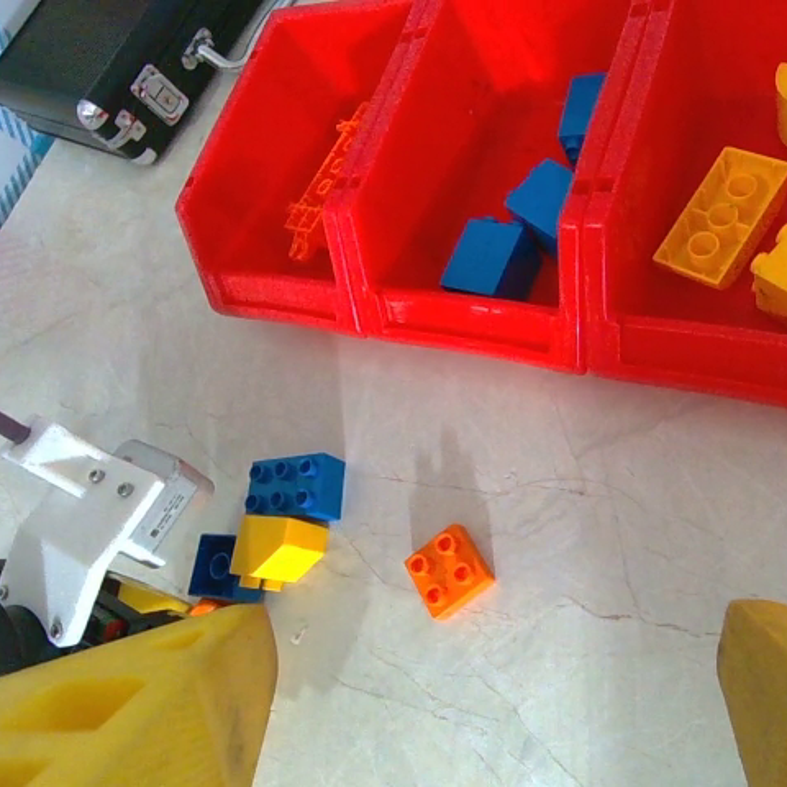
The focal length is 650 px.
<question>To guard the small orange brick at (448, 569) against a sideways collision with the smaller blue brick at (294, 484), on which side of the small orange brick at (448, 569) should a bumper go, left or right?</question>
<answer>Left</answer>
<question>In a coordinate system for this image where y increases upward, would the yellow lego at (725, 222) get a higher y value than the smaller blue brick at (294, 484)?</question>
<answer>Yes</answer>
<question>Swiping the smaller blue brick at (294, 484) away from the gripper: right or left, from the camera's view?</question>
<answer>Left</answer>
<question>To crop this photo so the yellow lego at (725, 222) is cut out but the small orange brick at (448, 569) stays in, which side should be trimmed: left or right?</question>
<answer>Right</answer>
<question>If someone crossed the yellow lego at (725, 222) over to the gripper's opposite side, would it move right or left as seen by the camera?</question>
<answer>Left</answer>
